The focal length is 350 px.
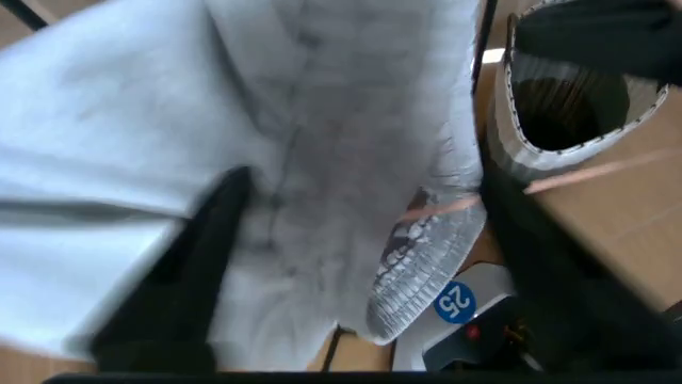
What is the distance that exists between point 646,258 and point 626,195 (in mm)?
204

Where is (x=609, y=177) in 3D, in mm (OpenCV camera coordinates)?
(899, -43, 1142)

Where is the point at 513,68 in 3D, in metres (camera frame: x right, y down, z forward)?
(0.519, -0.359, 1.022)

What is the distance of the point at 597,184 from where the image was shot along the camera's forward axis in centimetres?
114.6

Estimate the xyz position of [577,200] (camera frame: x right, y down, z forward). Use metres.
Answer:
(0.794, 0.031, 1.144)

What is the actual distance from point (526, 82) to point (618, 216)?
52.0 centimetres

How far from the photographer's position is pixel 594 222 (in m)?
1.112

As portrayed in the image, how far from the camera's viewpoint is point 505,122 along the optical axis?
2.759ft

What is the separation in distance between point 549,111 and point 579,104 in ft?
0.308

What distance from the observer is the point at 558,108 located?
45.31 inches

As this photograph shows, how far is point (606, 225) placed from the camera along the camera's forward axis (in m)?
1.103

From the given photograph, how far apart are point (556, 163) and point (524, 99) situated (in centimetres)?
34.7

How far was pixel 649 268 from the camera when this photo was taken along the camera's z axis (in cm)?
103.8

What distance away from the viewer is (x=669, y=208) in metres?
1.090

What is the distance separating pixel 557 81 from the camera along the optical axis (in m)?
1.095

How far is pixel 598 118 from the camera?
101.0 cm
